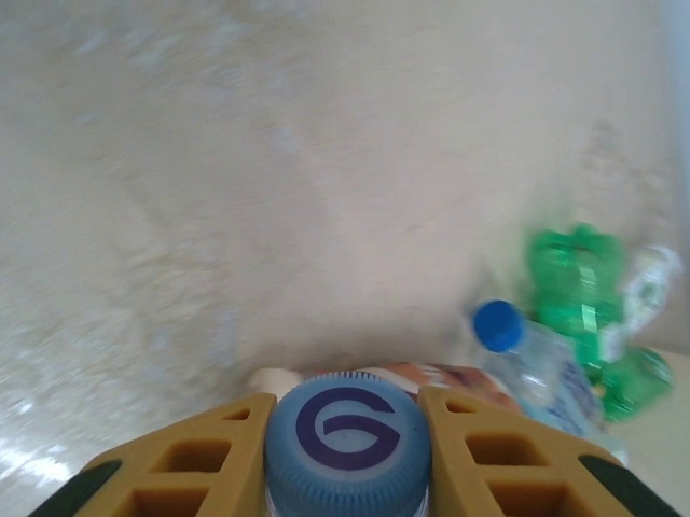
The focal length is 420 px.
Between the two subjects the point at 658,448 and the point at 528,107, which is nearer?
the point at 528,107

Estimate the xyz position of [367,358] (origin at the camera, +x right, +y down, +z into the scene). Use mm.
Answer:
(16, 61, 252)

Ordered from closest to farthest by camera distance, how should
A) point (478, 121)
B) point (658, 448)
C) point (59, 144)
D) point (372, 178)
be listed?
point (59, 144), point (372, 178), point (478, 121), point (658, 448)

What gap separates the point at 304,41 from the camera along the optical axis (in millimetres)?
191

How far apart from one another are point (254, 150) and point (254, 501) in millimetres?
157

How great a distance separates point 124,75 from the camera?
0.152 meters

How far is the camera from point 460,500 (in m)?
0.054

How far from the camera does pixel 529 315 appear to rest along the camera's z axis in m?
0.354

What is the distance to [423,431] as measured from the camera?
0.074 meters

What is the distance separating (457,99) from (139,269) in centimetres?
20.4

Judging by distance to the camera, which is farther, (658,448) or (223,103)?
(658,448)

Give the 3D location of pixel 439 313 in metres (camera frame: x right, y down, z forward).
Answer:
(0.067, 0.039, 0.285)

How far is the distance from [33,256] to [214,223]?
66mm

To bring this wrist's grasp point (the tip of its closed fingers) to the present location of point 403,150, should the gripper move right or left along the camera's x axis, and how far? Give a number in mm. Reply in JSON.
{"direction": "right", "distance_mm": 35}

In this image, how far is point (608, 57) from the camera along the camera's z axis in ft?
1.168

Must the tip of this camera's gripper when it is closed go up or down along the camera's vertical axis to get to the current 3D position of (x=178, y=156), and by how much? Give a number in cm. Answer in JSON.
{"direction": "up", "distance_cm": 7.4}

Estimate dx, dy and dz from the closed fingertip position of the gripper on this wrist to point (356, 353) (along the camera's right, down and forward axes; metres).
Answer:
(0.008, 0.023, 0.153)

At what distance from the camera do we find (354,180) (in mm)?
222

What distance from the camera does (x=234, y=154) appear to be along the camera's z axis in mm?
182

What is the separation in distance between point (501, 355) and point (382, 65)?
0.199 m

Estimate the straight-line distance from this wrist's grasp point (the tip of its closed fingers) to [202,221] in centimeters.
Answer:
11.5

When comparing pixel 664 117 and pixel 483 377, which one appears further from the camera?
pixel 664 117

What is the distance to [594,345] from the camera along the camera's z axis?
1.045ft

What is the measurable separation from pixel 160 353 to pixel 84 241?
5.6 cm

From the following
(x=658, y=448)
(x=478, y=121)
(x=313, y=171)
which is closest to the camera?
(x=313, y=171)

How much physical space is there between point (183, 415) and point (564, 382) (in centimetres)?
25.0

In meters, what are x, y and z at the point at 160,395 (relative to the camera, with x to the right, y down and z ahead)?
(-0.079, 0.061, 0.182)
